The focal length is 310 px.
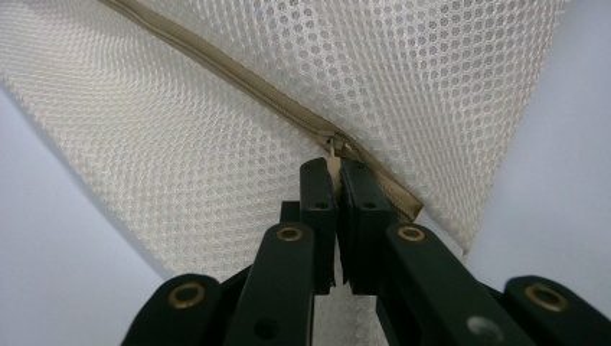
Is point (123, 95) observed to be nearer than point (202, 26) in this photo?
No

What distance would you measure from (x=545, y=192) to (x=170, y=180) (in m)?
0.180

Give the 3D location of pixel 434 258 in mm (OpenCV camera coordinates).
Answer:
(26, 17, 62)

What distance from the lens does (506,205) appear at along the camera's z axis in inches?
5.97

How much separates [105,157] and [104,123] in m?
0.022

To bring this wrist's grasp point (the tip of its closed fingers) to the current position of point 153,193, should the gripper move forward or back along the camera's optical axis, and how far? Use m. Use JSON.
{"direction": "forward", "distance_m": 0.027}

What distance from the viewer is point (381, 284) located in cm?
7.6

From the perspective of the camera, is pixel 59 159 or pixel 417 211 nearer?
pixel 417 211

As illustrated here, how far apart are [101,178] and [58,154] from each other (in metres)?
0.031

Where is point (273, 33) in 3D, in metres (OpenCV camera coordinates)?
(-0.010, -0.044, 0.098)

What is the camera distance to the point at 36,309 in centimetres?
13.2

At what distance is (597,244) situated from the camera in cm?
14.7

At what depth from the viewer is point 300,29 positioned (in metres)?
0.096

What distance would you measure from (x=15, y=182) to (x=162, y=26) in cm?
10.2

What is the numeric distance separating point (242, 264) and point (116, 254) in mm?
69

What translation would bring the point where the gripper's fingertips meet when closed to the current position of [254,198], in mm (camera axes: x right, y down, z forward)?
(-27, 3, 3)

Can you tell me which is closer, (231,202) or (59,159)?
(231,202)

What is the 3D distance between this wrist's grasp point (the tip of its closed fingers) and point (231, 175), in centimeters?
3.8

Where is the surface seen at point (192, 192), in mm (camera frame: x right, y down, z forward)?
(-46, 8, 127)

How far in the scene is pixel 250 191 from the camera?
116 millimetres

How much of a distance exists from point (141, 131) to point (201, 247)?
0.075m

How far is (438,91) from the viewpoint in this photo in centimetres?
11.0

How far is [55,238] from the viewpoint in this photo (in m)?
0.141

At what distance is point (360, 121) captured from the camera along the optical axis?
3.94 inches

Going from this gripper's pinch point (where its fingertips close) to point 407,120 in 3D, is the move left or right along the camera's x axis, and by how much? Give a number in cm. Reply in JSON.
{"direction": "right", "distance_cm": 2.6}
